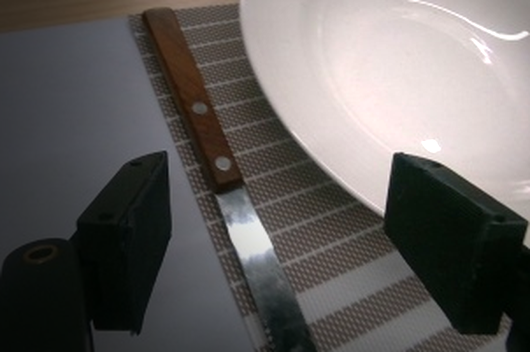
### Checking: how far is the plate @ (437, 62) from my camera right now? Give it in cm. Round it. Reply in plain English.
Somewhere near 21cm.

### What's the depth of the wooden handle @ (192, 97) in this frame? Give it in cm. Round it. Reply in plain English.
Around 17cm.

